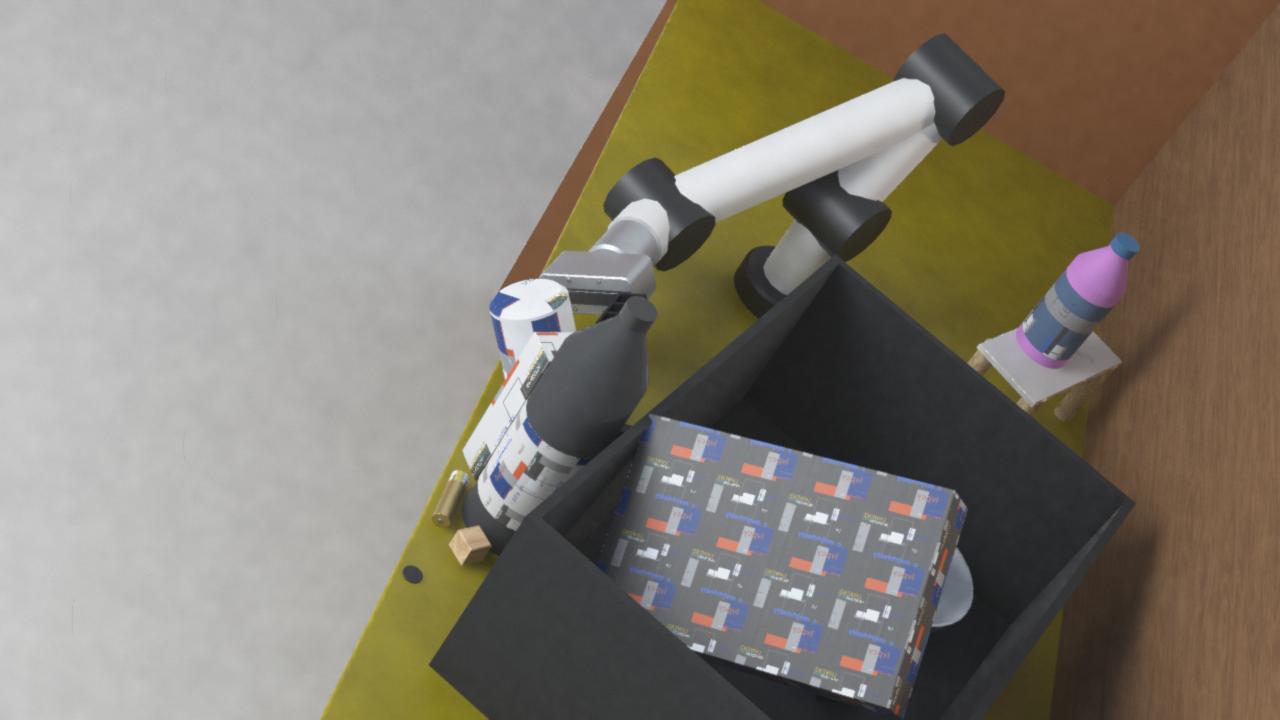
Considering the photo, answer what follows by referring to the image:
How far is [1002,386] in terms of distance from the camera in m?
2.622

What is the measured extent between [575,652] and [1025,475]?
0.623m

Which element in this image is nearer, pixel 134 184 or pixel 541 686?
pixel 541 686

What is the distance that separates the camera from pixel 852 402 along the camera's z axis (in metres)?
2.307

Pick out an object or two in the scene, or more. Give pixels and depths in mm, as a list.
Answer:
- bottle [564, 421]: 1939 mm

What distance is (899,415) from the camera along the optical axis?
2.283m

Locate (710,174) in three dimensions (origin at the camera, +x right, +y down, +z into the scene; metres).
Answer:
(0.077, -0.202, 2.340)

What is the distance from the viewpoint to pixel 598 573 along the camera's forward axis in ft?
5.854

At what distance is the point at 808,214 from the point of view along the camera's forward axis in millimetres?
2417

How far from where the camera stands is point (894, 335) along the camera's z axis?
7.368 feet

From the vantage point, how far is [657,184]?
233.0cm

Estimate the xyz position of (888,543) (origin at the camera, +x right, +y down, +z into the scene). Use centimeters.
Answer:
(21.2, 15.6, 183.3)

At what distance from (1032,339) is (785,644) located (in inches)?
30.88

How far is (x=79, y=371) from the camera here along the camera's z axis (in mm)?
2909

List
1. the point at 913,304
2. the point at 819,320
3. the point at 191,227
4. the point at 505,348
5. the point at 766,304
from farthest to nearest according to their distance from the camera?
1. the point at 191,227
2. the point at 913,304
3. the point at 766,304
4. the point at 819,320
5. the point at 505,348

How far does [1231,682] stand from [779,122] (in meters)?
1.139

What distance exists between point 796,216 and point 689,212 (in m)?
0.173

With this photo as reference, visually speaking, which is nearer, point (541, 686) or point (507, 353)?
point (541, 686)
